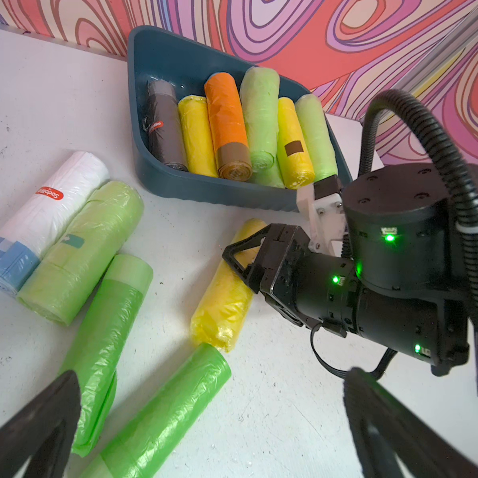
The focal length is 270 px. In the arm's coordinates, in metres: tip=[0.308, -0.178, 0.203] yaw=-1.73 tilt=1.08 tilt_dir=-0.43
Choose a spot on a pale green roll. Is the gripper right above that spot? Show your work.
Pale green roll: pixel (85, 249)
Where the gripper would land: (118, 400)
Error right in the image ≈ -0.054 m
Error up in the image ≈ 0.107 m
Image right, in the arm's axes = (cos(yaw), sin(yaw)) = (cos(-1.73), sin(-1.73)) = (-0.159, -0.987)
Image up, in the arm's axes = (-sin(yaw), cos(yaw)) = (0.987, -0.159)
Move = error right * image right + error up * image up = -0.054 * (-0.159, -0.987) + 0.107 * (0.987, -0.159) = (0.114, 0.036) m
New position = tip + move = (0.308, -0.178) + (0.114, 0.036) = (0.422, -0.142) m
Distance to move = sqrt(0.114^2 + 0.036^2) = 0.120 m
Lined up (within 0.02 m)? 0.120 >= 0.02, so no
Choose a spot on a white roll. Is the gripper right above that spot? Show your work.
White roll: pixel (57, 198)
Where the gripper would land: (118, 400)
Error right in the image ≈ -0.088 m
Error up in the image ≈ 0.153 m
Image right, in the arm's axes = (cos(yaw), sin(yaw)) = (cos(-1.73), sin(-1.73)) = (-0.159, -0.987)
Image up, in the arm's axes = (-sin(yaw), cos(yaw)) = (0.987, -0.159)
Move = error right * image right + error up * image up = -0.088 * (-0.159, -0.987) + 0.153 * (0.987, -0.159) = (0.165, 0.063) m
New position = tip + move = (0.308, -0.178) + (0.165, 0.063) = (0.473, -0.115) m
Distance to move = sqrt(0.165^2 + 0.063^2) = 0.177 m
Lined up (within 0.02 m)? 0.177 >= 0.02, so no
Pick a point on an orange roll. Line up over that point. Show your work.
Orange roll: pixel (224, 112)
Where the gripper would land: (118, 400)
Error right in the image ≈ 0.073 m
Error up in the image ≈ 0.311 m
Image right, in the arm's axes = (cos(yaw), sin(yaw)) = (cos(-1.73), sin(-1.73)) = (-0.159, -0.987)
Image up, in the arm's axes = (-sin(yaw), cos(yaw)) = (0.987, -0.159)
Move = error right * image right + error up * image up = 0.073 * (-0.159, -0.987) + 0.311 * (0.987, -0.159) = (0.295, -0.121) m
New position = tip + move = (0.308, -0.178) + (0.295, -0.121) = (0.603, -0.299) m
Distance to move = sqrt(0.295^2 + (-0.121)^2) = 0.319 m
Lined up to begin with (within 0.02 m)? 0.319 >= 0.02, so no
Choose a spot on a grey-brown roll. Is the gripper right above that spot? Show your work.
Grey-brown roll: pixel (164, 128)
Where the gripper would land: (118, 400)
Error right in the image ≈ 0.004 m
Error up in the image ≈ 0.289 m
Image right, in the arm's axes = (cos(yaw), sin(yaw)) = (cos(-1.73), sin(-1.73)) = (-0.159, -0.987)
Image up, in the arm's axes = (-sin(yaw), cos(yaw)) = (0.987, -0.159)
Move = error right * image right + error up * image up = 0.004 * (-0.159, -0.987) + 0.289 * (0.987, -0.159) = (0.285, -0.050) m
New position = tip + move = (0.308, -0.178) + (0.285, -0.050) = (0.593, -0.228) m
Distance to move = sqrt(0.285^2 + (-0.050)^2) = 0.289 m
Lined up (within 0.02 m)? 0.289 >= 0.02, so no
